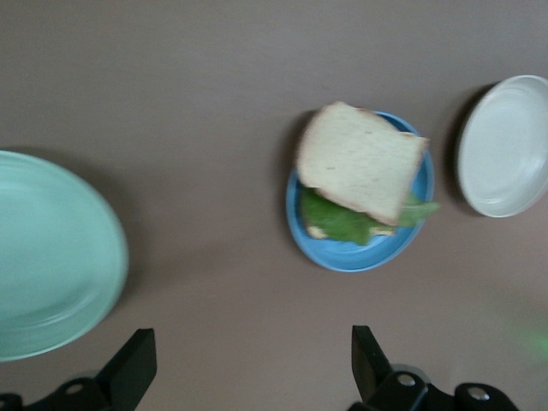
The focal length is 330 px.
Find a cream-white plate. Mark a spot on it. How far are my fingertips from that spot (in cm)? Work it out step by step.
Where the fingertips would meet: at (255, 334), depth: about 16.4 cm
Cream-white plate: at (507, 145), depth: about 49.1 cm
Forward = object depth - fingertip depth = 49.1 - 16.4 = 32.7 cm
Right of the fingertips: about 35.4 cm
Down from the fingertips: about -15.7 cm
Total distance = sqrt(forward^2 + right^2 + down^2) = sqrt(32.7^2 + 35.4^2 + (-15.7)^2) = 50.7 cm
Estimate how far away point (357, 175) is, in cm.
36.8
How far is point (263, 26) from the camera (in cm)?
34.5
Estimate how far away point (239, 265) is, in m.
0.399
